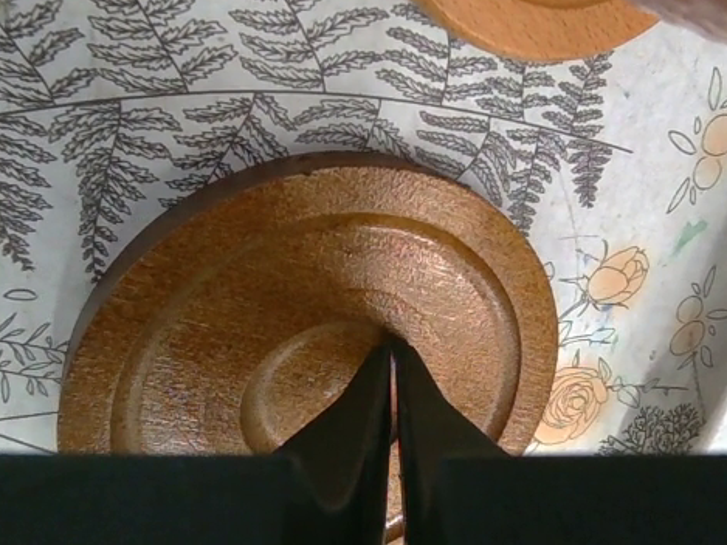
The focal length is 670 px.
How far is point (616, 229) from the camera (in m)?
0.167
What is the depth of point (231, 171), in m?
0.125
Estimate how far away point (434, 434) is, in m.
0.092
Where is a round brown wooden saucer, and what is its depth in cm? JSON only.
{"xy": [330, 250], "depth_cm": 13.0}
